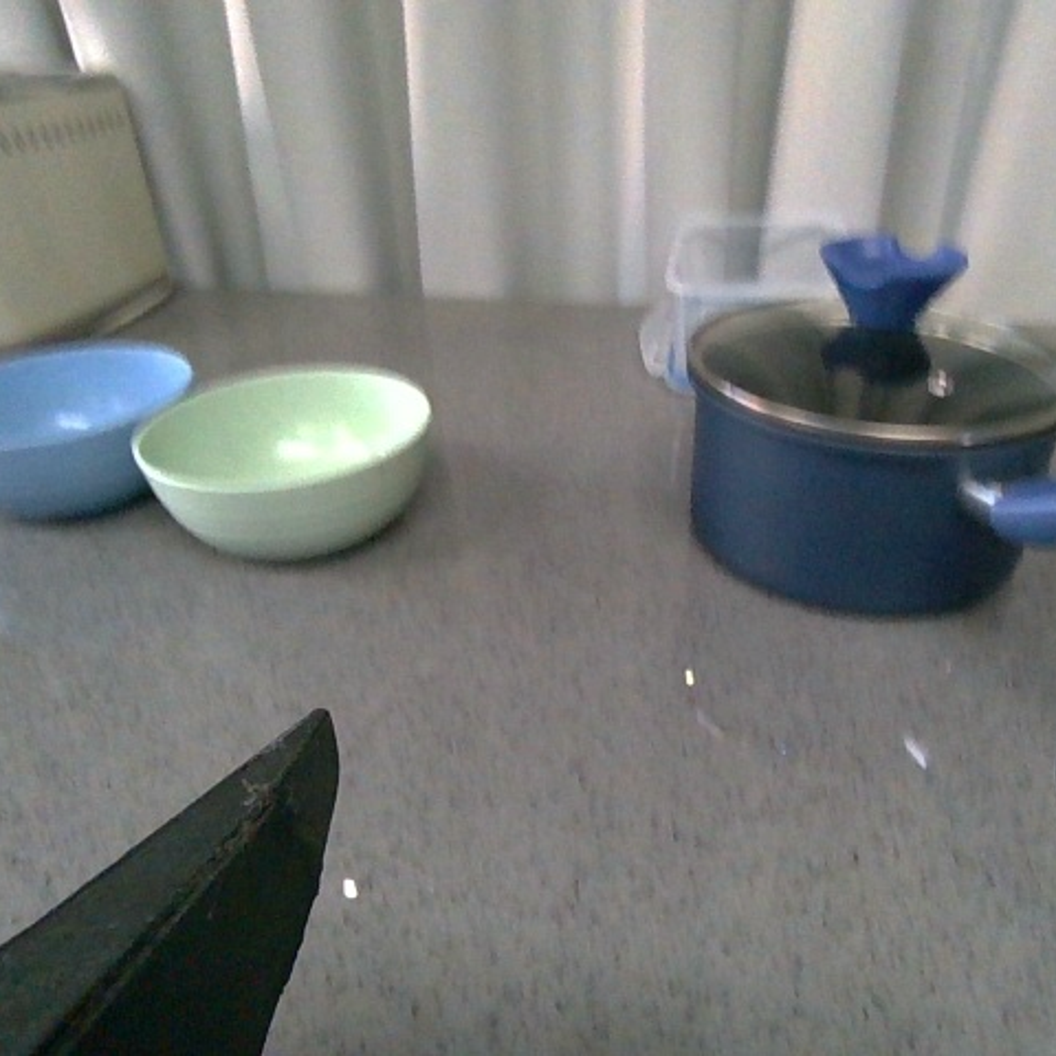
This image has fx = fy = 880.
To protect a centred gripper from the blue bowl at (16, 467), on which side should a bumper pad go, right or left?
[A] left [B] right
A
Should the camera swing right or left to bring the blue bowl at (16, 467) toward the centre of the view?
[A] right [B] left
B
